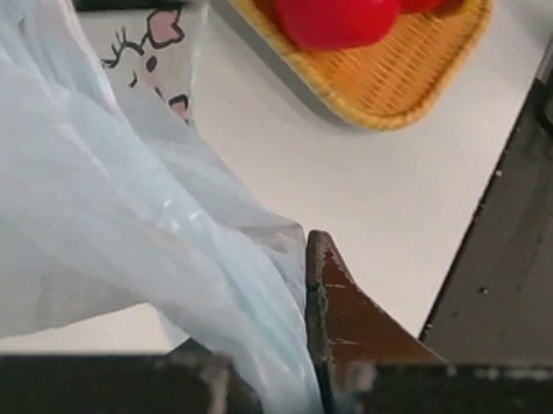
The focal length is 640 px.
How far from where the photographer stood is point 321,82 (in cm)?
38.6

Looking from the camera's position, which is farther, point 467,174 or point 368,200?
point 467,174

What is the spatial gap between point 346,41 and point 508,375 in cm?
34.6

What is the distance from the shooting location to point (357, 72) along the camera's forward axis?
1.361 feet

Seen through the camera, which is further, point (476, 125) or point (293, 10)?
point (476, 125)

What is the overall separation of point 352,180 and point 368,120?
0.142 ft

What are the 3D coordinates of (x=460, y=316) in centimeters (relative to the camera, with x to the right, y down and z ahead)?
(12.9, 7.6, 44.5)

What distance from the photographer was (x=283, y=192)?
396 mm

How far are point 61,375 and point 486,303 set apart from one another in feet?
1.492

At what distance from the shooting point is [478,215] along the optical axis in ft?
1.532

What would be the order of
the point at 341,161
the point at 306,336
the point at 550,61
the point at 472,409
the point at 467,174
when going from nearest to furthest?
the point at 472,409, the point at 306,336, the point at 341,161, the point at 467,174, the point at 550,61

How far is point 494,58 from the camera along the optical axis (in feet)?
1.627

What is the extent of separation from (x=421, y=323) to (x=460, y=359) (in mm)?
41

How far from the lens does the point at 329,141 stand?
1.361 ft

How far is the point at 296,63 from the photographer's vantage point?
38.3 cm

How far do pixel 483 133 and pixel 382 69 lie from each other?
109mm

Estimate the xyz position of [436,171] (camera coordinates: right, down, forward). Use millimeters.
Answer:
(115, -26, 453)

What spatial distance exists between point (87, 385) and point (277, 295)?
7.2 cm

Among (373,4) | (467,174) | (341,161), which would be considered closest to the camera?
(373,4)

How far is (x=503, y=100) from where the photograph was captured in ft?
1.620

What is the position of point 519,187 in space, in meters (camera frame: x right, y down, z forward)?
(0.189, -0.015, 0.487)

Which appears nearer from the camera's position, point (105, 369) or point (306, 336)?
point (105, 369)

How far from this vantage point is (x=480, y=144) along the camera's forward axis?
476 mm
